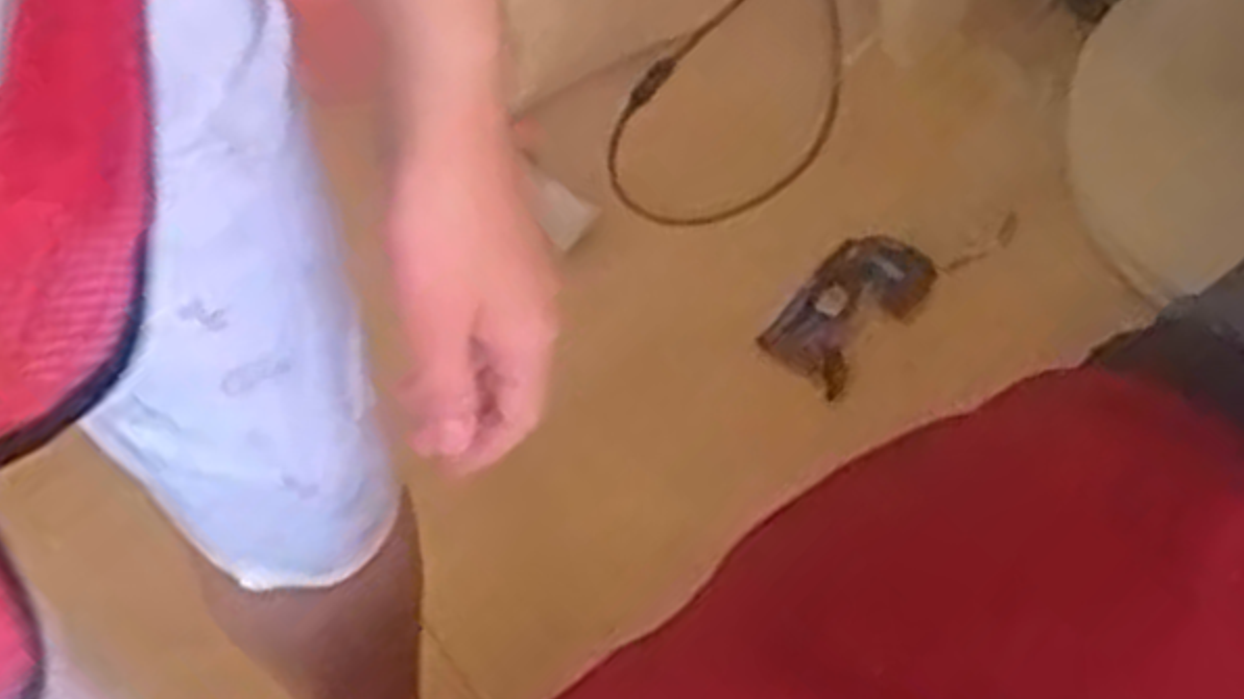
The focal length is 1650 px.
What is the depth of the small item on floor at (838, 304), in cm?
132.4
